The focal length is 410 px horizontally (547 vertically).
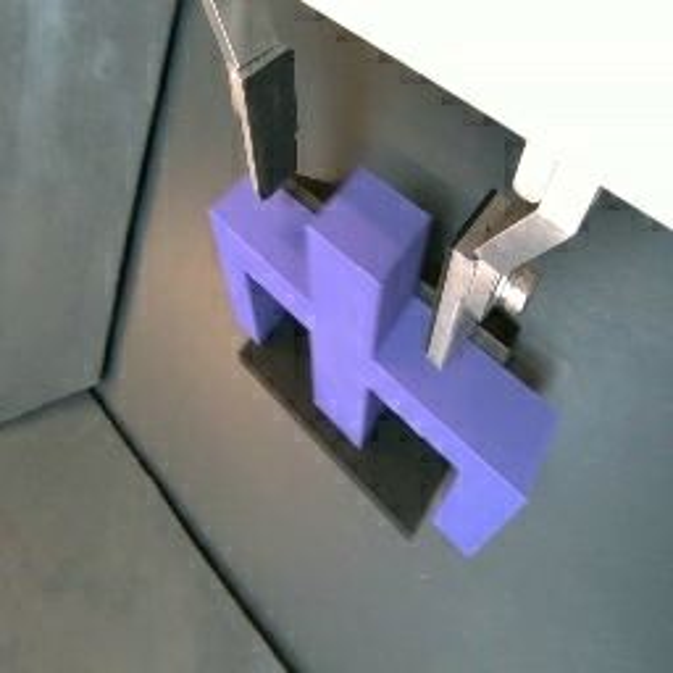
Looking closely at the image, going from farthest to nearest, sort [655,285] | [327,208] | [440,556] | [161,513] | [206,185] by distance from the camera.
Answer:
1. [161,513]
2. [206,185]
3. [440,556]
4. [655,285]
5. [327,208]

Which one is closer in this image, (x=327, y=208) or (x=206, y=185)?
(x=327, y=208)

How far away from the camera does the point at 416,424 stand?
0.511ft

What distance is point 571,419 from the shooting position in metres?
0.19

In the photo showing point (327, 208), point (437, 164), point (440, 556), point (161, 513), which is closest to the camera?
point (327, 208)

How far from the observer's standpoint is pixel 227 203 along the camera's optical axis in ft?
0.62

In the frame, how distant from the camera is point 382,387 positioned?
16.0 cm

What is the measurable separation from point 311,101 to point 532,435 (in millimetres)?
179

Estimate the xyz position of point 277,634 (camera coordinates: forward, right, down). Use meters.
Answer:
(0.297, -0.038, 0.164)

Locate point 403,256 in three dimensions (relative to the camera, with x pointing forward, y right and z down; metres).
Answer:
(0.134, 0.024, -0.020)

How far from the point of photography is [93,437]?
0.36 meters

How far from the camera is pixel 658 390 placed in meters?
0.17

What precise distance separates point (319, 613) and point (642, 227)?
0.25 metres

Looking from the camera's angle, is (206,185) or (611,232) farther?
(206,185)

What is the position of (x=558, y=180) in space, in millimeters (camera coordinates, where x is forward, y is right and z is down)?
(75, 42, -22)

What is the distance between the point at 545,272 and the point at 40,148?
1.076 ft

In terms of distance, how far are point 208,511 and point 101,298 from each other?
0.16 meters

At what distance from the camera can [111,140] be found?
11.50 inches

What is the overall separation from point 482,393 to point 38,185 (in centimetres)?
31.9

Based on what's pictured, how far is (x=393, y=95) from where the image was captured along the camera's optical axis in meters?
0.21

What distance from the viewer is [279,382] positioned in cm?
22.7

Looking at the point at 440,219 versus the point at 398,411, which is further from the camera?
the point at 440,219

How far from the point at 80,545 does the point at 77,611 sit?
0.119 feet
